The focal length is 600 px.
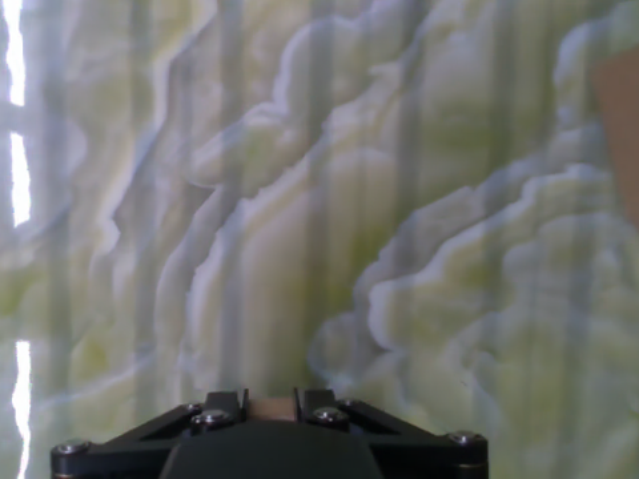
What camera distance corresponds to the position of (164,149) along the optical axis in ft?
0.88

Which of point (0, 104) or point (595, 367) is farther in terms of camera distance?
point (595, 367)

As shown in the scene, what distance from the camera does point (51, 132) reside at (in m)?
0.27

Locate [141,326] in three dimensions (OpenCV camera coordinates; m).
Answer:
(-0.083, 0.041, 0.277)

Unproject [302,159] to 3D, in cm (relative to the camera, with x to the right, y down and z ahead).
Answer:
(-0.8, -3.6, 27.1)

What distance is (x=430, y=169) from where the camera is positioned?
27.4 cm

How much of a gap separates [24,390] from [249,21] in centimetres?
20.0

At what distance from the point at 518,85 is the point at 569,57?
0.080ft

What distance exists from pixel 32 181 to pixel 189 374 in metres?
0.12

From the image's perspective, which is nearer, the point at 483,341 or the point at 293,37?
the point at 293,37

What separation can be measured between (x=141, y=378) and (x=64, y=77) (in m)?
0.14

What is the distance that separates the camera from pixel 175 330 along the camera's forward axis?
27.8 centimetres

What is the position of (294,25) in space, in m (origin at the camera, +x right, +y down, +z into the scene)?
(-0.011, -0.094, 0.264)

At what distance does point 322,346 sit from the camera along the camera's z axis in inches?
11.09

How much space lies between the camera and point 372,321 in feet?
0.92

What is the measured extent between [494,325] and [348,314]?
67 millimetres

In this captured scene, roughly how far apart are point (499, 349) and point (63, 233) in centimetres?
20.9

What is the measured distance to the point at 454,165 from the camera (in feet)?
0.90

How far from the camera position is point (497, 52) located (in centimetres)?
26.9

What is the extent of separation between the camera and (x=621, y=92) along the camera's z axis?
25.7cm
